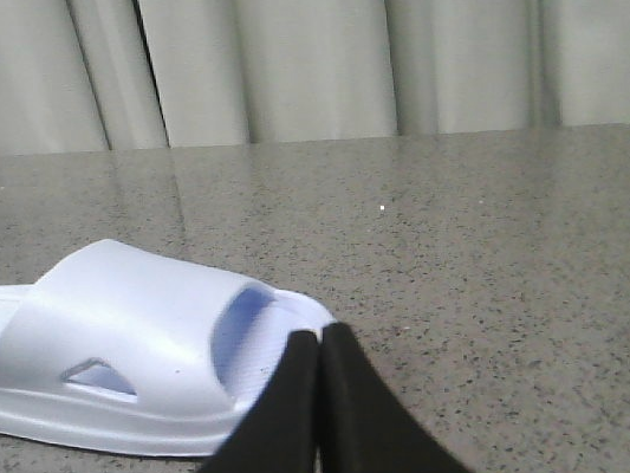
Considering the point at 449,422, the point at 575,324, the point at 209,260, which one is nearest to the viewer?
the point at 449,422

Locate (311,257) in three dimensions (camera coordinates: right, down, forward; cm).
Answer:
(-0.2, 1.3, 37.4)

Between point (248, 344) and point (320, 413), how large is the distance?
6.89 inches

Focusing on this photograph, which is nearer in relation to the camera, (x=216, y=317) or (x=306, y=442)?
(x=306, y=442)

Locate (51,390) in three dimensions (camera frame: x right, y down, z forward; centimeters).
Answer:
(-10.4, 6.1, 23.5)

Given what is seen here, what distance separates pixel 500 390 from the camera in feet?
0.801

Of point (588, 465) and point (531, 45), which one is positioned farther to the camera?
point (531, 45)

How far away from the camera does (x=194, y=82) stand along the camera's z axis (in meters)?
0.634

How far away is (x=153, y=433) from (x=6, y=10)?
0.598 metres

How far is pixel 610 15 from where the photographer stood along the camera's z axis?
55.2 cm

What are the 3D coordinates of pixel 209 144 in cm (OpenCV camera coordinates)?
(-12.1, -10.5, 66.3)

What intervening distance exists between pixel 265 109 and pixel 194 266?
0.409 meters

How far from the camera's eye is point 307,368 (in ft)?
0.313

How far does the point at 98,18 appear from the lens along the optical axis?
24.85 inches

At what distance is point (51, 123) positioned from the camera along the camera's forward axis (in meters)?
0.684

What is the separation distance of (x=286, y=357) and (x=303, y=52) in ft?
1.856

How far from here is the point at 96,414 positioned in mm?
228

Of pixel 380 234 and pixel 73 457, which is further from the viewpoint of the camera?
pixel 380 234

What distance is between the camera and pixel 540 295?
30.7cm

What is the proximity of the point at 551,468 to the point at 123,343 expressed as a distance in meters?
0.163

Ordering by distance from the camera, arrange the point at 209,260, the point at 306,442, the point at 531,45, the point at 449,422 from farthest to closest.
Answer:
1. the point at 531,45
2. the point at 209,260
3. the point at 449,422
4. the point at 306,442

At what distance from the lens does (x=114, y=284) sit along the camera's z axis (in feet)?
0.824

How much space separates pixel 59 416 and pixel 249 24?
49.5cm
